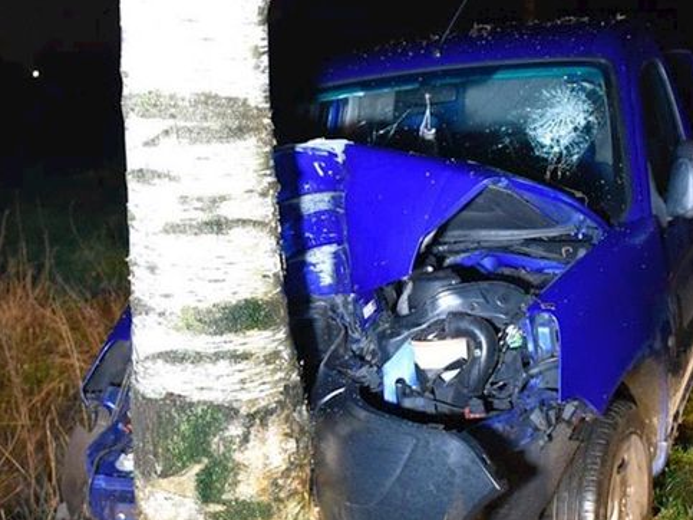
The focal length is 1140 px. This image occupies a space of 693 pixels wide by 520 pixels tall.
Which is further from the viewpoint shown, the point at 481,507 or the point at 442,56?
the point at 442,56

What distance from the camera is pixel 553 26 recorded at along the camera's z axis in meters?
5.55

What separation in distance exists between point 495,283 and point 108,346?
1.49m

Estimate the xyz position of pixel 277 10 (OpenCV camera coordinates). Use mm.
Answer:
(-1625, -5963, 27687)

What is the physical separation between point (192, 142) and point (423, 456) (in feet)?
3.67

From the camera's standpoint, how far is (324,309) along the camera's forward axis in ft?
14.0

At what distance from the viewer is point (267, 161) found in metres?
3.28

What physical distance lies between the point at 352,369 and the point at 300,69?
1631cm

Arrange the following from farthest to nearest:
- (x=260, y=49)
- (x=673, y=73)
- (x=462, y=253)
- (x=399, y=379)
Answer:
(x=673, y=73) → (x=462, y=253) → (x=399, y=379) → (x=260, y=49)

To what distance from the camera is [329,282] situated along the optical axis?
4.30 meters

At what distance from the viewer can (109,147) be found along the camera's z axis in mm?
16768

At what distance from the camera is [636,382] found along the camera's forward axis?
4.30 metres

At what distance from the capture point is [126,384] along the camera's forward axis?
4180 millimetres

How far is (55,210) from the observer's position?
11.6 meters

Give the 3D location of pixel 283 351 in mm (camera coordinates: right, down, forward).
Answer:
(-181, 266, 3377)

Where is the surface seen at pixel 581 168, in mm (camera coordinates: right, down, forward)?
(1042, -404, 4995)

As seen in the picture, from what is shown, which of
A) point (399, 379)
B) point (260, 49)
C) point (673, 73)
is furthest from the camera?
point (673, 73)

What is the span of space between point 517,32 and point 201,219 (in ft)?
9.44

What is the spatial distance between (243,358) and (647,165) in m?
2.40

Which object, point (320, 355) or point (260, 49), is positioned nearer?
point (260, 49)

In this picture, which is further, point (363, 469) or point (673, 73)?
point (673, 73)

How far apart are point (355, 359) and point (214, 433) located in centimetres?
92

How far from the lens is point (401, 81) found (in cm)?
550
